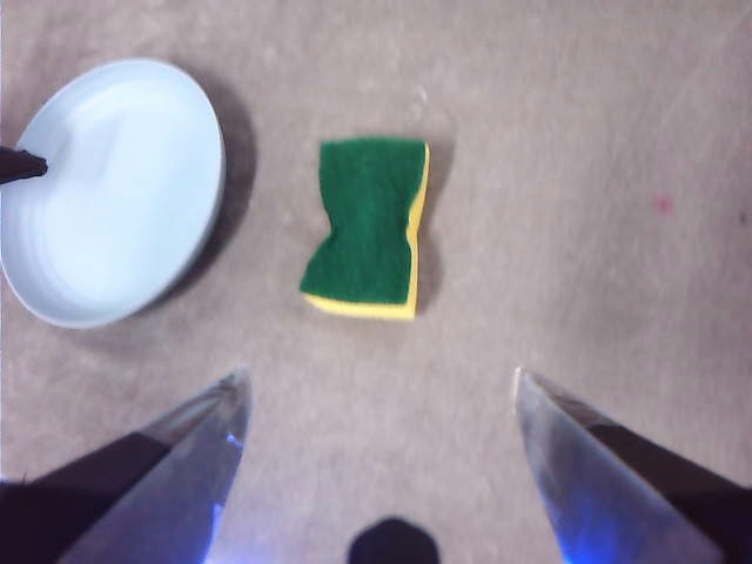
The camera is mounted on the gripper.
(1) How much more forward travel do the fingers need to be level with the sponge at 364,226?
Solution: 18.0 cm
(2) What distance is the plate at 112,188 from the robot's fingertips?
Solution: 35.8 cm
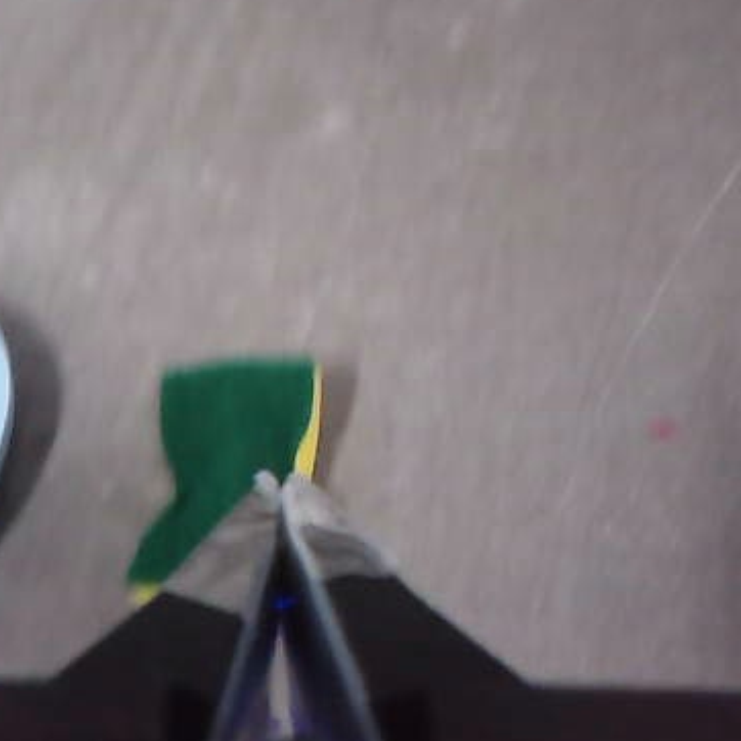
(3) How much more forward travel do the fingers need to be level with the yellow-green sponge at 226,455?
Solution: 20.0 cm
